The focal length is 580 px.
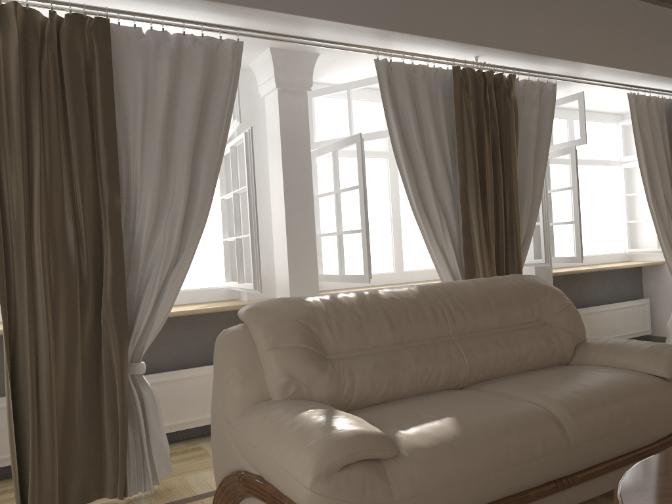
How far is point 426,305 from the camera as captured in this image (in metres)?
2.66

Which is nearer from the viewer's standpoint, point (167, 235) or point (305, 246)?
point (167, 235)

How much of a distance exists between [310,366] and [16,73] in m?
1.71

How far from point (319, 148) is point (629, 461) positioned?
260 centimetres

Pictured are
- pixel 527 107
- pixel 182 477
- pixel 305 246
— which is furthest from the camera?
pixel 527 107

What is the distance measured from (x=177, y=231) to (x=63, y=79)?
83 cm

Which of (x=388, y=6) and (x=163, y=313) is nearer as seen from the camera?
(x=163, y=313)

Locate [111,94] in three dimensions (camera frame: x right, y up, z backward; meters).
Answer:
(-1.01, 0.71, -2.62)

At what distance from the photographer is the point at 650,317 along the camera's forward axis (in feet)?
19.0

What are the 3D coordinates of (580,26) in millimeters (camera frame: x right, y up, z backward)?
(1714, 1580, -4080)

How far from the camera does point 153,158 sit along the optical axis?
2.76m

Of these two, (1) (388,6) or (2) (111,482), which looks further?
(1) (388,6)

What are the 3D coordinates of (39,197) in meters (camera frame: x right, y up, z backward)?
(-1.24, 0.23, -2.44)

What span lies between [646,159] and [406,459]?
12.9 ft

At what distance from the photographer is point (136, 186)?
2741 millimetres

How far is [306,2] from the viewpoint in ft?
9.86

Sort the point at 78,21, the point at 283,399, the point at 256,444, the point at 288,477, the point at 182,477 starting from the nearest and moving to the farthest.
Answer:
the point at 288,477 → the point at 256,444 → the point at 283,399 → the point at 78,21 → the point at 182,477

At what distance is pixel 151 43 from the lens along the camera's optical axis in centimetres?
279

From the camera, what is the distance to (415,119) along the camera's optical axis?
3524 millimetres

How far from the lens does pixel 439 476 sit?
5.94 feet

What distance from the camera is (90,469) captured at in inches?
103

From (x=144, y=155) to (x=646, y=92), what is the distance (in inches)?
159

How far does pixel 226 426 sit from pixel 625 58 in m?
3.94
